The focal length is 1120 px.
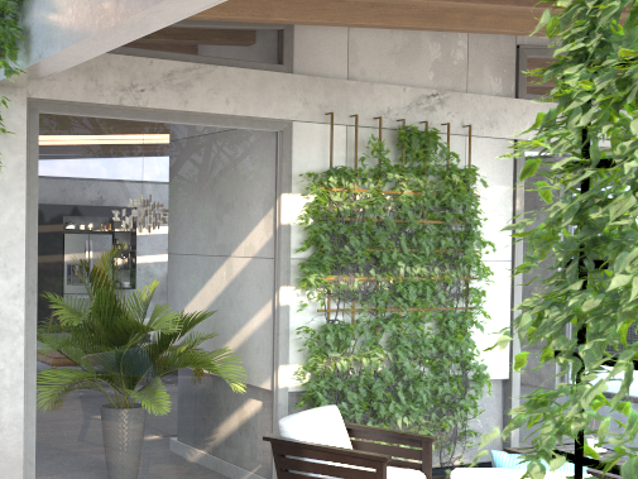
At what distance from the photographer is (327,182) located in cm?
794

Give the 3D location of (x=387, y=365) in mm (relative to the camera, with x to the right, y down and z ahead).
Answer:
(509, 941, 8306)

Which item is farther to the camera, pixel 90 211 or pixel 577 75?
pixel 90 211

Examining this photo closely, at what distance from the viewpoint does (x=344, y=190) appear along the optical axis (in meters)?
7.96

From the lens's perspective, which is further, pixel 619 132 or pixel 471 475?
pixel 471 475

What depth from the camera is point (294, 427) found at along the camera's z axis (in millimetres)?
6655

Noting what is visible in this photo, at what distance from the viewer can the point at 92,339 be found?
23.9ft

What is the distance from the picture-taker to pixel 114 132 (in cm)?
734

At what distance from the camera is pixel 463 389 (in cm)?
846

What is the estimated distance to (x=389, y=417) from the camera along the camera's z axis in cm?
815

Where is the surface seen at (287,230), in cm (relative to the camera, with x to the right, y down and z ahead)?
(-22, -6, 788)

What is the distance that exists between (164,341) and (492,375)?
8.95 ft

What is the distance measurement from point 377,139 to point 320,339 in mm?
1473

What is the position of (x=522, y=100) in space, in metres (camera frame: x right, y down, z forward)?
(1.62, -1.10, 8.85)

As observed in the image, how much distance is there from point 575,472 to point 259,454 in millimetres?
5606

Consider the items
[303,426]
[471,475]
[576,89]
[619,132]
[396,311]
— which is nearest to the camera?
[619,132]

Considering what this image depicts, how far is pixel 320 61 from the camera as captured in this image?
803cm

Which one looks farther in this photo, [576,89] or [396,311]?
[396,311]

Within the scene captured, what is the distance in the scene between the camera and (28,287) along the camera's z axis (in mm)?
7042

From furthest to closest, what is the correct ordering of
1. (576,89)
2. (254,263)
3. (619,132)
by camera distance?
1. (254,263)
2. (576,89)
3. (619,132)

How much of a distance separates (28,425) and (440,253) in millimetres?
3178

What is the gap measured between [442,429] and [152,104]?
3243mm

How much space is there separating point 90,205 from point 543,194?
16.9ft
